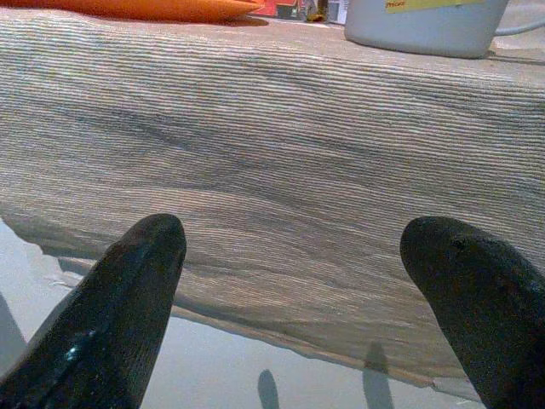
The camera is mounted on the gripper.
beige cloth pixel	<280, 179>
